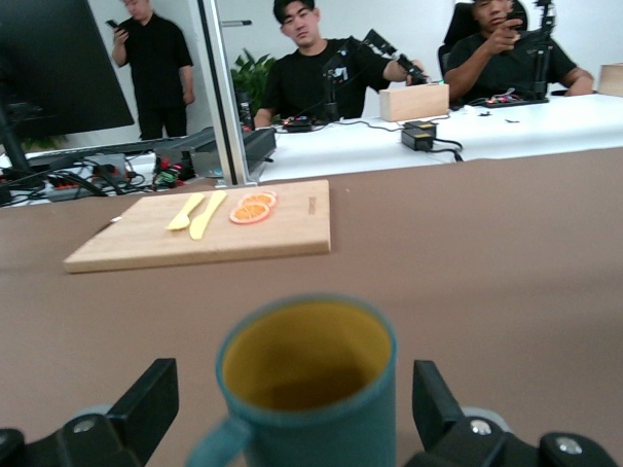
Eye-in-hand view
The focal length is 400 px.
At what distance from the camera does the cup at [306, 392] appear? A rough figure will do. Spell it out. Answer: twenty centimetres
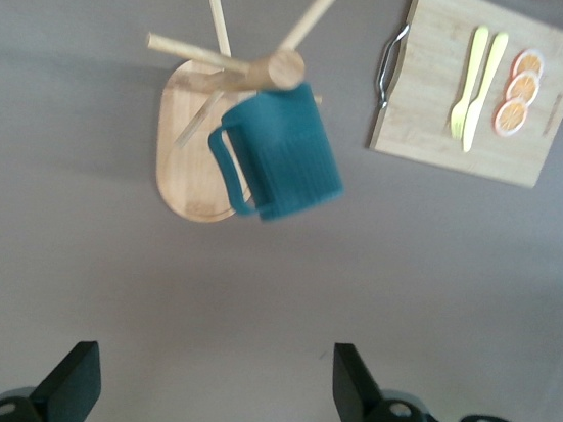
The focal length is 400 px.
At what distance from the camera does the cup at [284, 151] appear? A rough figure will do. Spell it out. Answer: thirty centimetres
